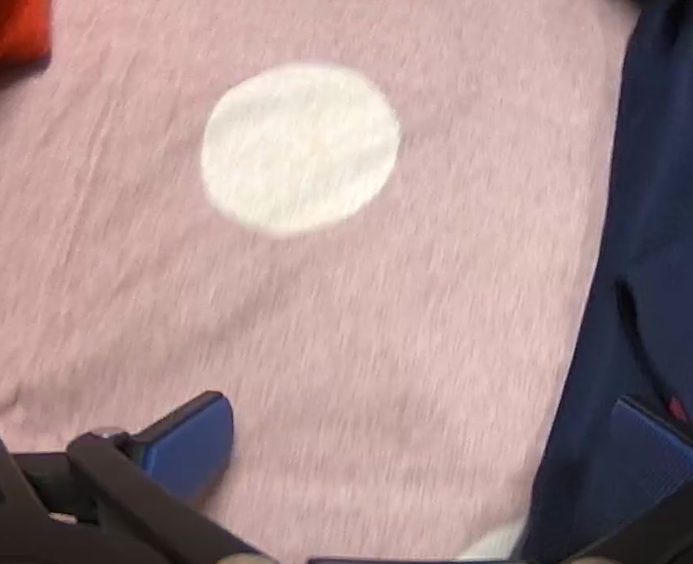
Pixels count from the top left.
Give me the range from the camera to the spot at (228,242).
198 mm
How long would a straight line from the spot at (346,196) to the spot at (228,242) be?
44 mm
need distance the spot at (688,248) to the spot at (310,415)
161 mm
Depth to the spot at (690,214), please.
219 mm
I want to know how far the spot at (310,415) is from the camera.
184 mm
